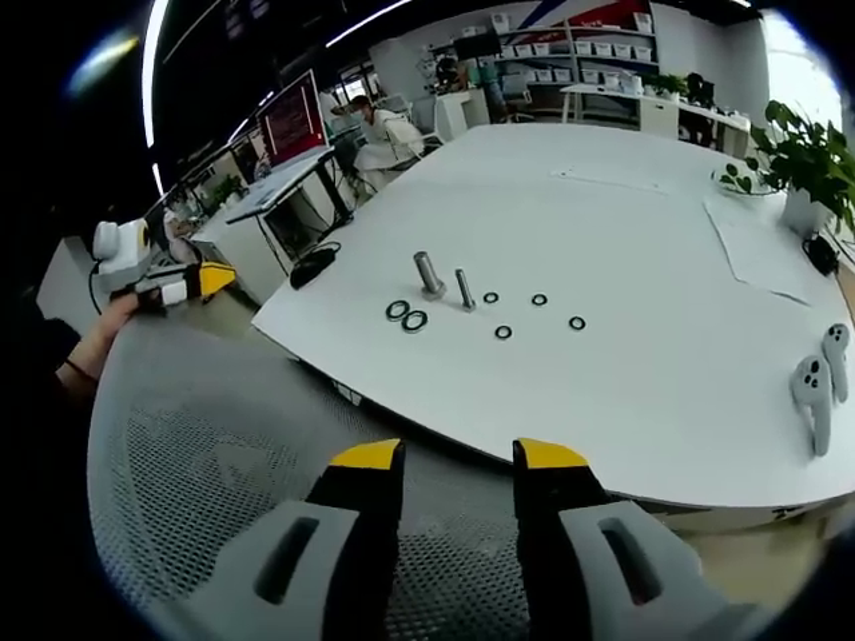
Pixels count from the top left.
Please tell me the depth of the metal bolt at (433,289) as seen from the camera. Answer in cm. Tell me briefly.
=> Maybe 37.4 centimetres.
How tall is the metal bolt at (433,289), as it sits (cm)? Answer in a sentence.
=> Its top is 6.6 centimetres up.
